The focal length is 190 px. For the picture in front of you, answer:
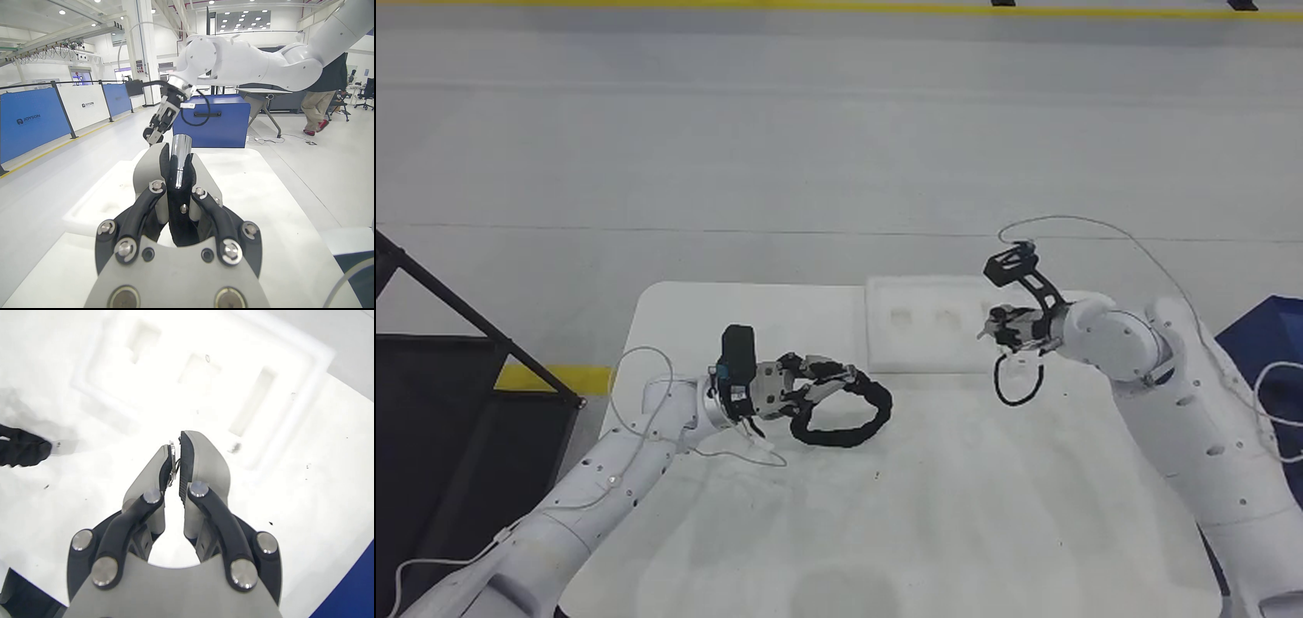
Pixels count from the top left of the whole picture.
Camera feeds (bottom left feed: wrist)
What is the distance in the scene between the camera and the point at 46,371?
11.11 inches

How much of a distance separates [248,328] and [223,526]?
25.8cm

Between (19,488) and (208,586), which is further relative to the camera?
(19,488)

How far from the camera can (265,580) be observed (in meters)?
0.065

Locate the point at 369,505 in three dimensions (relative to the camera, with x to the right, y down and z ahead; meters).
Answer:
(0.300, 0.070, 0.298)

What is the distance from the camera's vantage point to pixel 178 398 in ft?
0.825

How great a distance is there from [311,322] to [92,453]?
105.3 centimetres

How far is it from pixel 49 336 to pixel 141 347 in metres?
0.176

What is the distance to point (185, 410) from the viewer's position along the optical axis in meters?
0.254

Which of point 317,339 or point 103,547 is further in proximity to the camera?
point 317,339

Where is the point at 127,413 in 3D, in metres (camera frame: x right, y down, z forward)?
(-0.086, -0.072, 0.254)

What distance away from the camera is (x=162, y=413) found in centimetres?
25.4

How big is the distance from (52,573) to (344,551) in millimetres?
533

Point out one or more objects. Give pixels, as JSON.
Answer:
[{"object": "key", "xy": [172, 465]}]

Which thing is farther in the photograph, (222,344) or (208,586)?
(222,344)

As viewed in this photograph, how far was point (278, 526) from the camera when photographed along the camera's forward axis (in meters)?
0.312

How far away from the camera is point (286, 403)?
242 millimetres

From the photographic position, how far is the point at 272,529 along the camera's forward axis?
31.4 centimetres
